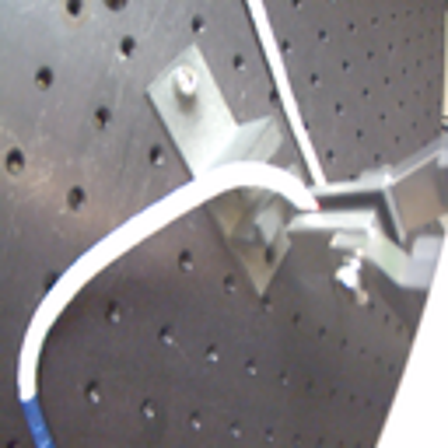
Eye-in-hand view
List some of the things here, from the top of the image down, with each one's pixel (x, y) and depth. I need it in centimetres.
- white tube: [260, 19]; 17.2 cm
- silver metal screw: [187, 78]; 14.2 cm
- metal bracket: [187, 96]; 14.6 cm
- white tube: [208, 187]; 11.9 cm

